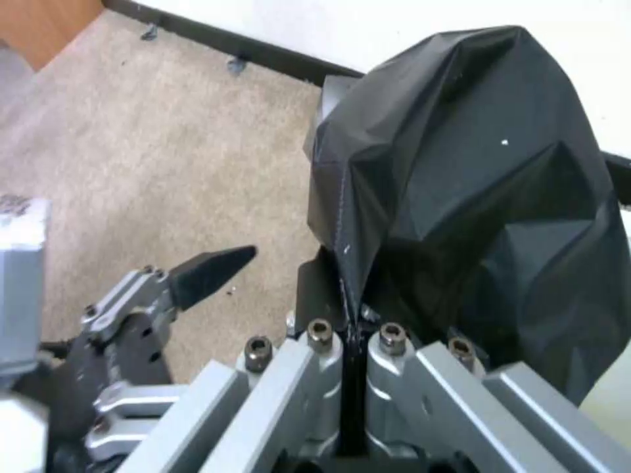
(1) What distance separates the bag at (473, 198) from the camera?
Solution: It's roughly 12.0 cm from the lens.
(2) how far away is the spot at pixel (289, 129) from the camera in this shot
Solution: Close to 71.7 cm.
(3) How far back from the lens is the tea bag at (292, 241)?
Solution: I'd need a view that shows the tea bag, and this one doesn't.
